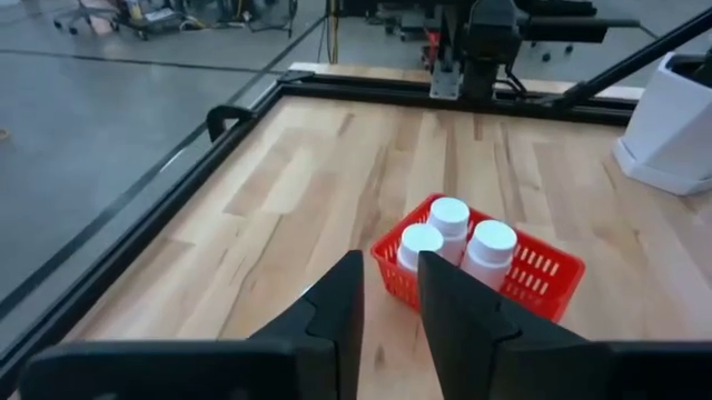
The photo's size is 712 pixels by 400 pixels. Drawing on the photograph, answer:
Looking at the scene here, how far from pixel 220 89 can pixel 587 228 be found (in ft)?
9.575

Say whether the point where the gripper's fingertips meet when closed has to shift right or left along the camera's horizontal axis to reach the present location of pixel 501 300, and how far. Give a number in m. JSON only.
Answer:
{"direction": "right", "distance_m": 0.019}

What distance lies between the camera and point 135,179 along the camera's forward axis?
1947 mm

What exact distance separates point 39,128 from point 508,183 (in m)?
3.054

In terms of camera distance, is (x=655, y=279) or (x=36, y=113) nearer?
(x=655, y=279)

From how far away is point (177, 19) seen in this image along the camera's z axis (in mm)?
3911

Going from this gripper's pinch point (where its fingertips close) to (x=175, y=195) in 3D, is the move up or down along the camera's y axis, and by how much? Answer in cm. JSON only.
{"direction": "up", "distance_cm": 2.9}

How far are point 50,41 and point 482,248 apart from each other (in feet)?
16.834

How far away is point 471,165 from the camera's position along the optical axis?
51.8 centimetres

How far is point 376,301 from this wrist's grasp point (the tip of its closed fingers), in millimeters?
247

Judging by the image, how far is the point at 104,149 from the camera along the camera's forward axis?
86.17 inches

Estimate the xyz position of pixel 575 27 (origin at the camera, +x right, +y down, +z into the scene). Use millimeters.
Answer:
(539, -439, 887)

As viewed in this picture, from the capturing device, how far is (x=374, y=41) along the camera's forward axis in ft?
11.525

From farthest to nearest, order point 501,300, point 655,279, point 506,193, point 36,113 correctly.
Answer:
point 36,113 → point 506,193 → point 655,279 → point 501,300

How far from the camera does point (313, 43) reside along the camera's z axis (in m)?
3.573

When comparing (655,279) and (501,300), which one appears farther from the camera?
(655,279)

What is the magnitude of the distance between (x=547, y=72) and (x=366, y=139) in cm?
269.1

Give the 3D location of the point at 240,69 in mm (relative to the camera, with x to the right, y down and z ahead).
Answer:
(-1039, -1178, 3150)

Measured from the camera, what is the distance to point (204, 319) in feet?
1.087

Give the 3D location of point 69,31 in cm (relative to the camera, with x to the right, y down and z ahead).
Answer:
(-327.0, -194.2, 402.4)

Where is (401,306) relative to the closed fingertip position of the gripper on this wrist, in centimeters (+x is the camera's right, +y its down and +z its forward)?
(3.0, 7.8, 23.2)

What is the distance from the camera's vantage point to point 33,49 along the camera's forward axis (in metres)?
3.582

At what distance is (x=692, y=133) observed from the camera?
414 millimetres

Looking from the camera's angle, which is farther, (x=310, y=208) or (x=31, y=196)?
(x=31, y=196)

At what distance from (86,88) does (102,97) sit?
0.284 metres

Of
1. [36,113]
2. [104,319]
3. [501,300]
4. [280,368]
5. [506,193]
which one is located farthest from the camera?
[36,113]

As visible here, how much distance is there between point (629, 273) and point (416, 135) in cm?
33.8
